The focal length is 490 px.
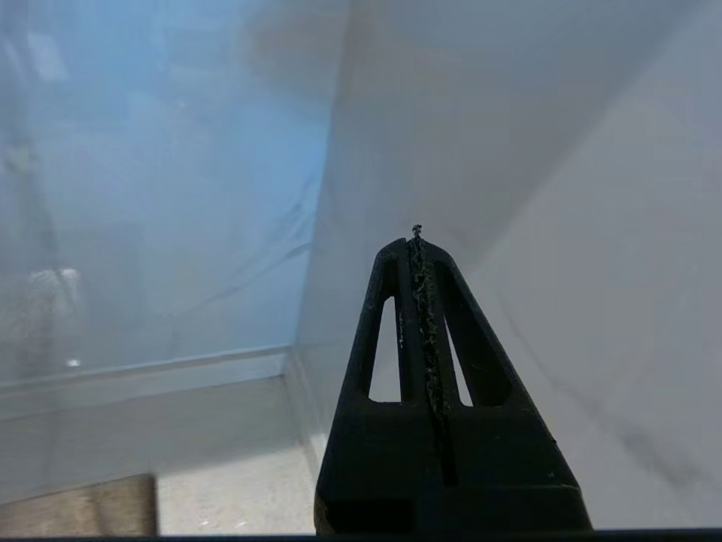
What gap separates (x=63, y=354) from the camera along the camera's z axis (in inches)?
19.57

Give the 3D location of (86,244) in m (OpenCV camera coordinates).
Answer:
(-0.245, -0.024, 0.434)

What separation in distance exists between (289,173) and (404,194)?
171 mm

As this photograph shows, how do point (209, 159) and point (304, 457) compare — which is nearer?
point (209, 159)

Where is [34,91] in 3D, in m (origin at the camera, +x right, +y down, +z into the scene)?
(-0.237, -0.130, 0.352)

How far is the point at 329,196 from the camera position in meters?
0.45

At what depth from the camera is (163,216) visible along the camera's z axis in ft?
1.45

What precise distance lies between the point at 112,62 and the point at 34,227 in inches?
6.21

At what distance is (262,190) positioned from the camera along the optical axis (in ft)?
1.50

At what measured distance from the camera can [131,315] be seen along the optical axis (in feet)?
1.62

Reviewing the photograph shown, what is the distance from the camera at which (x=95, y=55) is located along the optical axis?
1.157ft

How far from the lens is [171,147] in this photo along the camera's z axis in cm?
40.8

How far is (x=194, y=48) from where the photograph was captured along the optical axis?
1.219 ft

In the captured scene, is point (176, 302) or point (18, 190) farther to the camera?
point (176, 302)

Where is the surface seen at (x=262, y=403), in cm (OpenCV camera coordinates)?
(-11.7, 15.6, 57.3)

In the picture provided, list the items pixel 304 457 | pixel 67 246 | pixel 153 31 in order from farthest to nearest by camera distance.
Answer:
pixel 304 457 > pixel 67 246 > pixel 153 31

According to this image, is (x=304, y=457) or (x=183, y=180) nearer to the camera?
(x=183, y=180)

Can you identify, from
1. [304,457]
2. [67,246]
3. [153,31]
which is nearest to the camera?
[153,31]

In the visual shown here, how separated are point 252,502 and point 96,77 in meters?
0.41

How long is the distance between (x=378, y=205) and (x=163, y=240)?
0.22m

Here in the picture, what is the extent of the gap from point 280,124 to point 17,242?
0.25m

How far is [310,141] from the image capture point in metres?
0.44

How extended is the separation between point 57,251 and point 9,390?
0.19 meters
